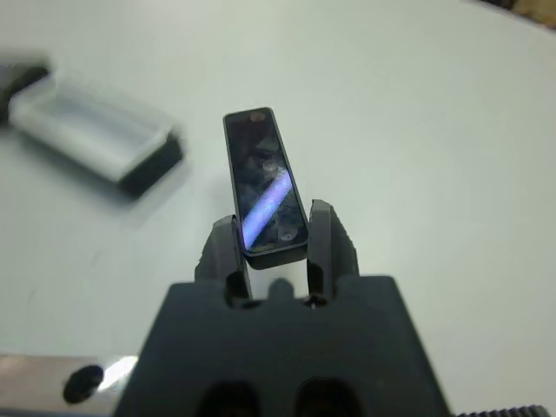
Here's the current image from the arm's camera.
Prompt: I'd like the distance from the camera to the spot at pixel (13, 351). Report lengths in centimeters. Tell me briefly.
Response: It's about 11.1 centimeters away.

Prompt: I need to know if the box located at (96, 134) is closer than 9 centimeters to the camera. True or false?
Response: False

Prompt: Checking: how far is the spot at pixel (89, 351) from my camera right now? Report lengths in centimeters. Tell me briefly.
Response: It's about 11.4 centimeters away.

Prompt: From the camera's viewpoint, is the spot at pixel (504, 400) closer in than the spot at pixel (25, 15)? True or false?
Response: True

